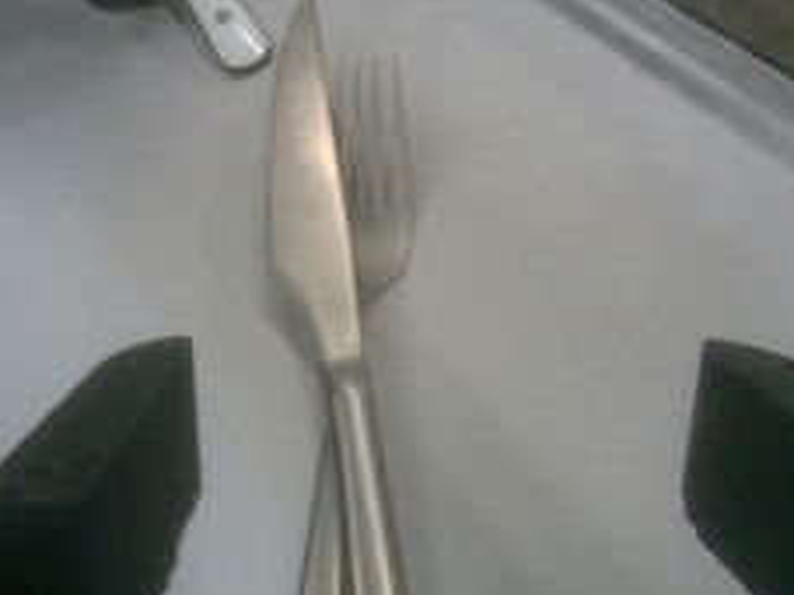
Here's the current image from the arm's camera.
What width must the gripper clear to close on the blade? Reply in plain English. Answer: The span of the blade from edge to edge is 0.017 metres.
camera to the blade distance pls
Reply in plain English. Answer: The blade is at a depth of 0.192 metres.
